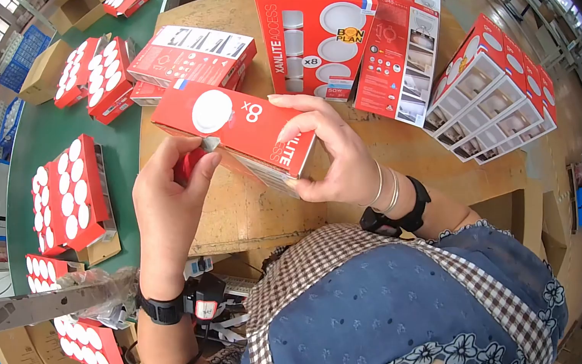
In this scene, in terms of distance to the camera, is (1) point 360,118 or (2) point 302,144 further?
(1) point 360,118

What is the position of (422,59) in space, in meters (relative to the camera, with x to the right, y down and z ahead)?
(0.319, -0.293, 0.441)

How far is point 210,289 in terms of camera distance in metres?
0.225

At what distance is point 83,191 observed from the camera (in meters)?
0.468

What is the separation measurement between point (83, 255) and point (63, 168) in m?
0.301

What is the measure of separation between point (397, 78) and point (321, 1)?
0.281 metres

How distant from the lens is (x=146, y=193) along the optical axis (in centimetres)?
17.0

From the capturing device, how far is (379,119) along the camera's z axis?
555 mm

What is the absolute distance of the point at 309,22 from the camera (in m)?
0.312

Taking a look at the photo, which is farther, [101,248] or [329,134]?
[101,248]

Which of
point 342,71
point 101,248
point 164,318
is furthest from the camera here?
point 101,248

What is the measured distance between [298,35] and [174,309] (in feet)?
1.468

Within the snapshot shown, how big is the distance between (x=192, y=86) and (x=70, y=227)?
61.4 centimetres

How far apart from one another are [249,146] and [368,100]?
0.384 meters

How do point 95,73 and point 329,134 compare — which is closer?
point 329,134

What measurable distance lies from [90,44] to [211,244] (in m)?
1.041

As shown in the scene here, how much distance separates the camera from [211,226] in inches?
20.40

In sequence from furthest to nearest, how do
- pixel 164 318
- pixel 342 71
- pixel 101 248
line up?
pixel 101 248 → pixel 342 71 → pixel 164 318

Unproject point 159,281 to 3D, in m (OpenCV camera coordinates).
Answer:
(-0.123, 0.093, 0.182)

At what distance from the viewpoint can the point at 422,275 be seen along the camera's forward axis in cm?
16.4

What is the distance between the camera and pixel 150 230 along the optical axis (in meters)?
0.176

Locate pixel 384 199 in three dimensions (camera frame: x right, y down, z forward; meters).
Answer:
(0.108, 0.019, 0.255)

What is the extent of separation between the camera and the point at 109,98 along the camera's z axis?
53.3 cm
